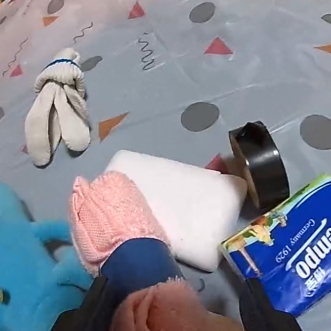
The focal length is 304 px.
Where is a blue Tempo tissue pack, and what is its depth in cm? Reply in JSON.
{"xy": [308, 244], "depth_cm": 13.5}
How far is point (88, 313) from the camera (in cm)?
8.6
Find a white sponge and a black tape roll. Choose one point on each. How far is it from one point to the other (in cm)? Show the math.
White sponge: pixel (184, 204), depth ≈ 16.7 cm
Black tape roll: pixel (261, 165), depth ≈ 14.4 cm
Difference in the image plane ≈ 4.2 cm
Depth difference = 16.7 - 14.4 = 2.3 cm
Total distance = sqrt(difference in the image plane^2 + depth difference^2) = sqrt(4.2^2 + 2.3^2) = 4.8 cm
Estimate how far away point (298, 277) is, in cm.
12.9
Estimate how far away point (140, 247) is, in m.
0.13
